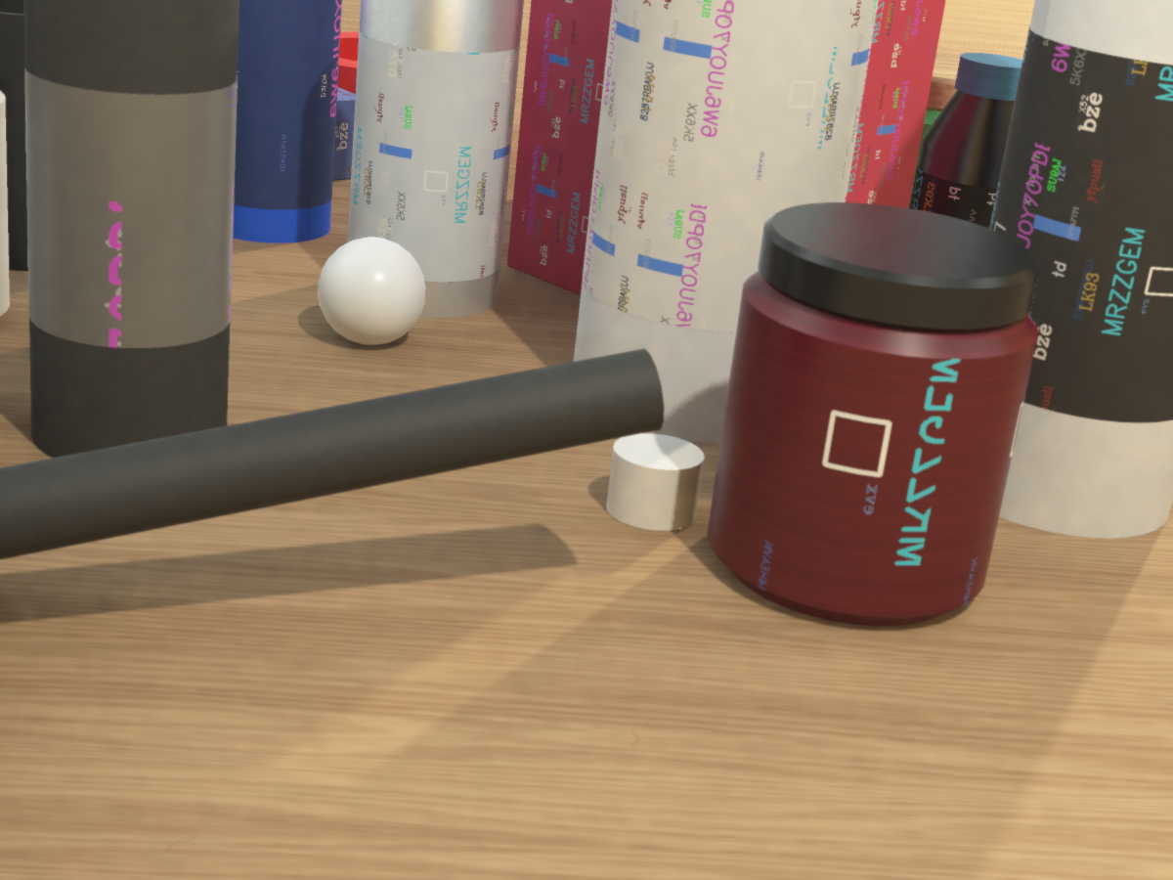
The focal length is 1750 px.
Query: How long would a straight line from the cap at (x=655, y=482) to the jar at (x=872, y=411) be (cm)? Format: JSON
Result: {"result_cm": 8.8}
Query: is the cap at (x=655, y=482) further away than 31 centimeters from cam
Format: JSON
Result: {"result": true}
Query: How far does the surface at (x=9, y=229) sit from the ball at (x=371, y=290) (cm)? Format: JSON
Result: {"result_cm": 16.1}
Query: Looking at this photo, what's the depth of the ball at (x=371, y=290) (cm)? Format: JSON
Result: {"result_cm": 63.0}
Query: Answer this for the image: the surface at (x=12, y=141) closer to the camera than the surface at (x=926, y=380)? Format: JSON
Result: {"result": false}
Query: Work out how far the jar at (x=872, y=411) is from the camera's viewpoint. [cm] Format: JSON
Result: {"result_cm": 45.6}
